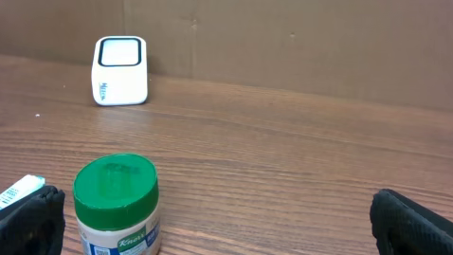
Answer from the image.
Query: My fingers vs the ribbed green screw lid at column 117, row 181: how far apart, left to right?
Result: 8.7 cm left.
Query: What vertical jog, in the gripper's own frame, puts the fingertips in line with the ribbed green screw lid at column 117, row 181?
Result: 9.8 cm down.
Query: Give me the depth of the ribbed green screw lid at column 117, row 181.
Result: 24.7 cm.
